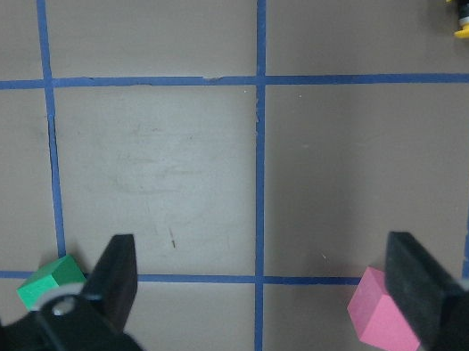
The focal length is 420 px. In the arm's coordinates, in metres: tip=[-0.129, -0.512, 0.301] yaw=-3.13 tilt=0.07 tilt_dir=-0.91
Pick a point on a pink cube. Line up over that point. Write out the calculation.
Pink cube: at (380, 324)
Spot straight below the gripper: (258, 132)
Error right in the image ≈ 0.126 m
Error up in the image ≈ -0.194 m
Image right, in the arm's axes = (cos(yaw), sin(yaw)) = (cos(-3.13), sin(-3.13)) = (-1.000, -0.012)
Image up, in the arm's axes = (-sin(yaw), cos(yaw)) = (0.012, -1.000)
Move = error right · image right + error up · image up = 0.126 · (-1.000, -0.012) + (-0.194) · (0.012, -1.000) = (-0.128, 0.192) m
New position = tip + move = (-0.129, -0.512) + (-0.128, 0.192) = (-0.257, -0.320) m
Length of the move = √((-0.128)² + 0.192²) = 0.231 m
Lined up before the move (within 0.02 m)? 0.231 ≥ 0.02, so no
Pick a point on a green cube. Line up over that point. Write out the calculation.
Green cube: at (61, 272)
Spot straight below the gripper: (258, 132)
Error right in the image ≈ -0.229 m
Error up in the image ≈ -0.158 m
Image right, in the arm's axes = (cos(yaw), sin(yaw)) = (cos(-3.13), sin(-3.13)) = (-1.000, -0.012)
Image up, in the arm's axes = (-sin(yaw), cos(yaw)) = (0.012, -1.000)
Move = error right · image right + error up · image up = -0.229 · (-1.000, -0.012) + (-0.158) · (0.012, -1.000) = (0.227, 0.161) m
New position = tip + move = (-0.129, -0.512) + (0.227, 0.161) = (0.098, -0.351) m
Length of the move = √(0.227² + 0.161²) = 0.278 m
Lined up before the move (within 0.02 m)? 0.278 ≥ 0.02, so no
